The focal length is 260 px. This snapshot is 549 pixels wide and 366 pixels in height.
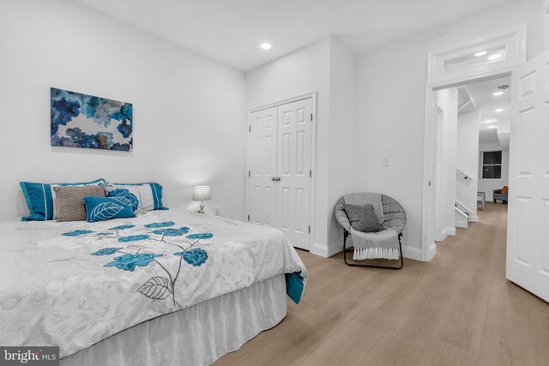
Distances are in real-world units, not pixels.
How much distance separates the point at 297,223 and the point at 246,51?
2.63 metres

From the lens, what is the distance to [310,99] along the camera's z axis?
3551mm

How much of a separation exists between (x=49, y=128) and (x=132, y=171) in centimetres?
88

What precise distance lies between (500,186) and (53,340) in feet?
48.9

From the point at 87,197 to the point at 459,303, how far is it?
3.35 m

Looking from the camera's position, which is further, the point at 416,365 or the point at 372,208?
the point at 372,208

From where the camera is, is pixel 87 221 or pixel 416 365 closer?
pixel 416 365

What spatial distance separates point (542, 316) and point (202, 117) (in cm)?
421

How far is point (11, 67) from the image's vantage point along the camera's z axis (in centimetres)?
237

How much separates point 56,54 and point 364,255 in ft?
12.7

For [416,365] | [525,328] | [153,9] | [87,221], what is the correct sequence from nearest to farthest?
1. [416,365]
2. [525,328]
3. [87,221]
4. [153,9]

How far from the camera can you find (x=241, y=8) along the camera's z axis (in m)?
2.82

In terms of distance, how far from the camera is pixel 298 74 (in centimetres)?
370

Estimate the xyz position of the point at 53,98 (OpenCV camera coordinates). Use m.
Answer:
(-2.21, -0.85, 2.57)

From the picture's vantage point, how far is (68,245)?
148 cm

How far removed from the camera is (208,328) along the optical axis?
57.7 inches

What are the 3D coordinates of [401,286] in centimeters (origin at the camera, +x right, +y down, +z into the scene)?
(124, 101, 249)

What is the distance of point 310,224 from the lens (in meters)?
3.56

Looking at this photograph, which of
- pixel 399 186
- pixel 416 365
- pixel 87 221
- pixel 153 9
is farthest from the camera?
pixel 399 186

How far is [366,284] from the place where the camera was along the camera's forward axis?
2.54m

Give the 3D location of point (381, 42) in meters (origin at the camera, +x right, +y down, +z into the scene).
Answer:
(1.45, -1.92, 3.49)

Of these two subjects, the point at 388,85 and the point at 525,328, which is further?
the point at 388,85

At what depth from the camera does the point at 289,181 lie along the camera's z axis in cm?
382
